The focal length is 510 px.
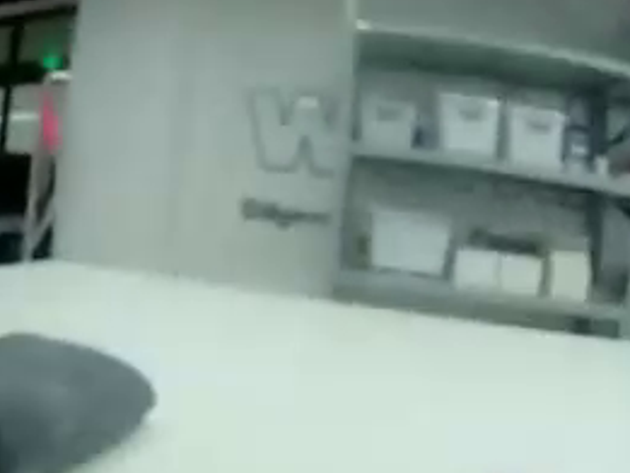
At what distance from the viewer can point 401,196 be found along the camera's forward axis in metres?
2.829

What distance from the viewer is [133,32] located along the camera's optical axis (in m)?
2.834

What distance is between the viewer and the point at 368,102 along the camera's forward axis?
2.380m

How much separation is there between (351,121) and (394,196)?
2.323 ft

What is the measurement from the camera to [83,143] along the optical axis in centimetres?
282.9

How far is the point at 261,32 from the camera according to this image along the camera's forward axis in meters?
2.875

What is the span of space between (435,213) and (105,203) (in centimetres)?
191.6

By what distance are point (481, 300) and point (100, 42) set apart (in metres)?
2.614

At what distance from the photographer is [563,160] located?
274.9 cm

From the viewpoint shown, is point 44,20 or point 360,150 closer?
point 360,150

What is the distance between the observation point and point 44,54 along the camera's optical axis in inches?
138.45

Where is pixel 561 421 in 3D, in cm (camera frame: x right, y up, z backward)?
(31.6, -21.3, -55.1)

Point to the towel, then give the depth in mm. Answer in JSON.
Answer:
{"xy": [8, 404], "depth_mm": 263}

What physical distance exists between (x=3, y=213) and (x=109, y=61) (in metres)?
1.146

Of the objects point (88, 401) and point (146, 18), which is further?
point (146, 18)

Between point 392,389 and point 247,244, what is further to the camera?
point 247,244

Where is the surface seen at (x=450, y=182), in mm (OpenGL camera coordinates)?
(768, 299, -2806)

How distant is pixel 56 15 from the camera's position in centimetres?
349.7
